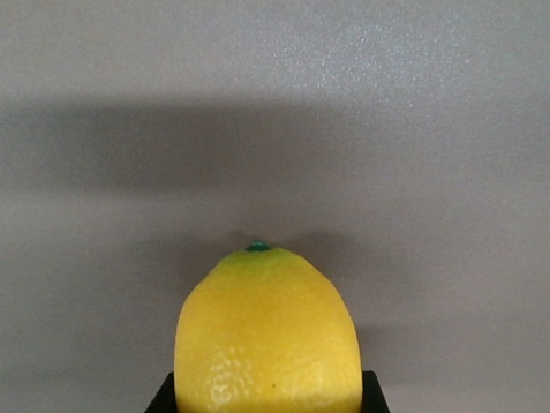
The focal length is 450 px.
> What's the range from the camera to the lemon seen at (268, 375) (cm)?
About 11.8 cm.
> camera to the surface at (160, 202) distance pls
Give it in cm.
Close to 15.9 cm.
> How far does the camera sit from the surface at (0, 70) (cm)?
Somewhere near 15.0 cm.
